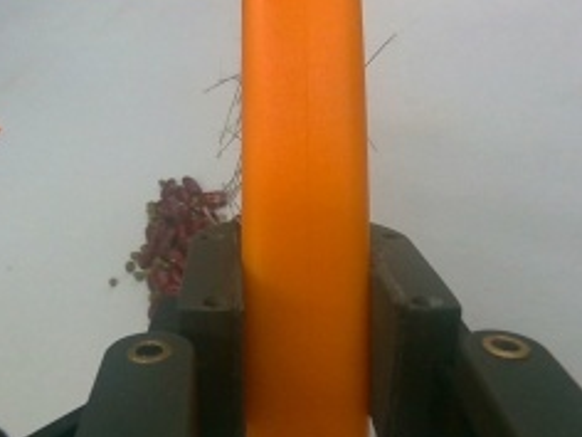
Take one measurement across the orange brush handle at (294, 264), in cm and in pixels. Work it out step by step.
Real span ≈ 2.1 cm
Edges: (242, 264), (366, 264)
Apparent span = 366 - 242 = 124 px
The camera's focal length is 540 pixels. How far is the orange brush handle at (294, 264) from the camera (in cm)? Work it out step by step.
Distance = focal length * real span / apparent span = 540 * 2.1 / 124 = 9.1 cm
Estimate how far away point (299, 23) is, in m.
0.078
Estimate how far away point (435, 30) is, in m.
0.298
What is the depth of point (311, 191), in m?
0.085
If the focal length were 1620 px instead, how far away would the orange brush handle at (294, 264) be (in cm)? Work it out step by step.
Distance = focal length * real span / apparent span = 1620 * 2.1 / 124 = 27.4 cm
